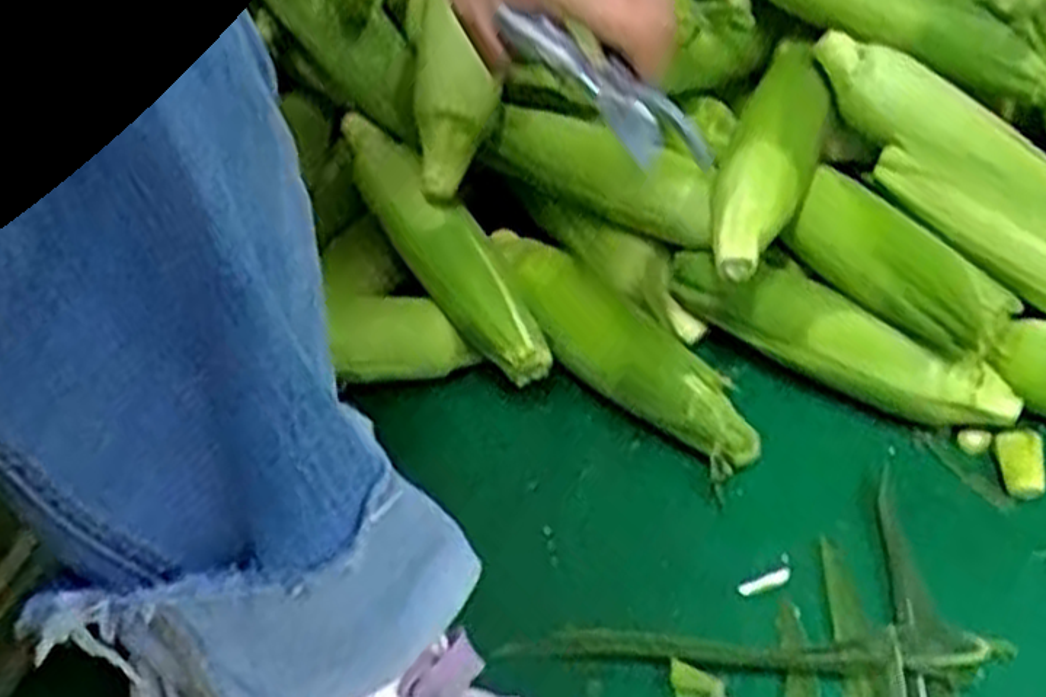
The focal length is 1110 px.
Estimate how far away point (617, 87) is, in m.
0.48
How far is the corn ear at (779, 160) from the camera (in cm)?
69.4
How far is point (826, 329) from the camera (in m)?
0.67
